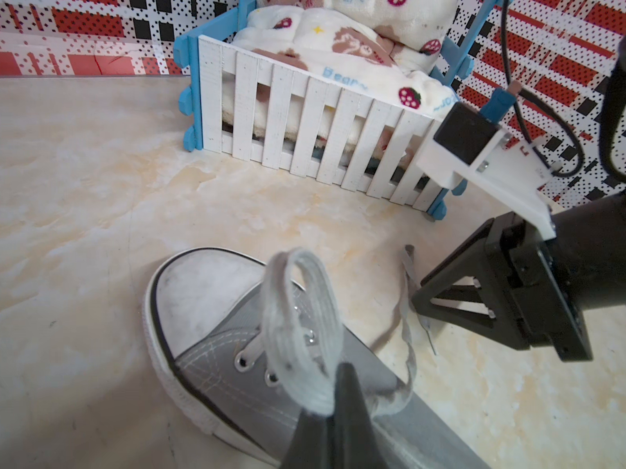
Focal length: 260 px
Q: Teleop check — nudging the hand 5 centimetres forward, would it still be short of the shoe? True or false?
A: False
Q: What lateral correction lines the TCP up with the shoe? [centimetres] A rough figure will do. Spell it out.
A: Left by five centimetres
